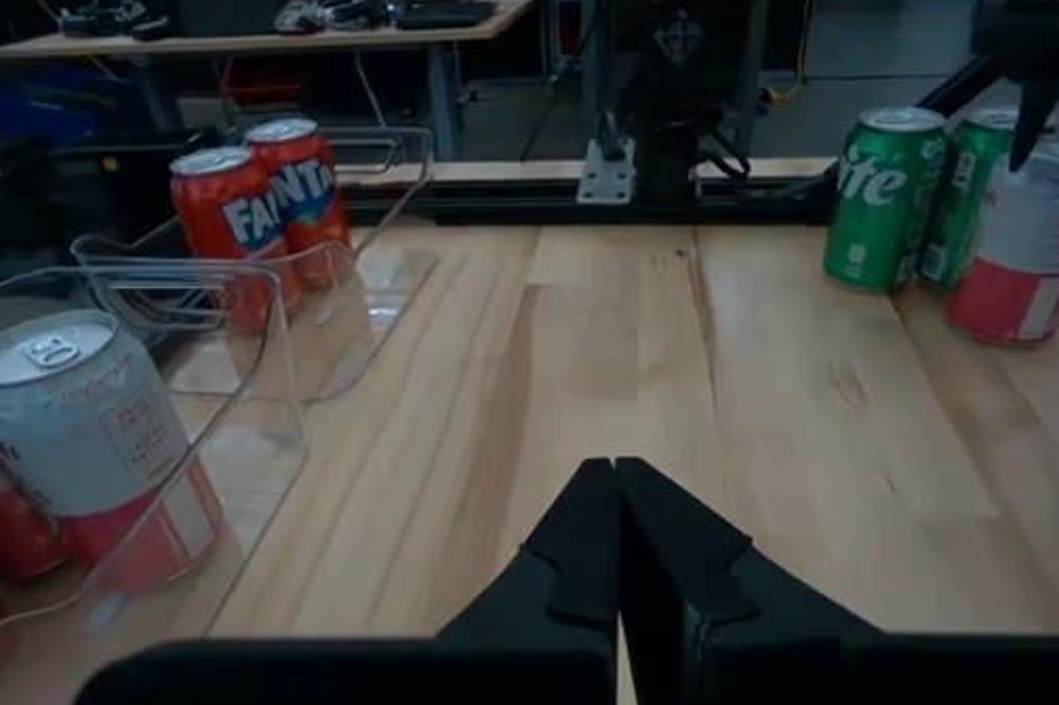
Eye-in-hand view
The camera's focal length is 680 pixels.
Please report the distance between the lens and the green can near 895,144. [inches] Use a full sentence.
Seen from the camera, the green can near 895,144 lies at a depth of 17.9 inches.
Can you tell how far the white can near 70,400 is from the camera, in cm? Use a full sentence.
The camera sees the white can near 70,400 at a depth of 25.9 centimeters.
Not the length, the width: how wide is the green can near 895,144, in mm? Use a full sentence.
The green can near 895,144 has a width of 62 millimeters.
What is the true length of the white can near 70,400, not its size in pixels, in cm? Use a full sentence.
The overall length of the white can near 70,400 works out to 12.9 centimeters.
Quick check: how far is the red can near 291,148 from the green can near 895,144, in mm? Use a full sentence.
distance from the red can near 291,148 to the green can near 895,144 is roughly 430 millimeters
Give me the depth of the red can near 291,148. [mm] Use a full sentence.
Along the camera's viewing axis, the red can near 291,148 is 511 millimeters out.
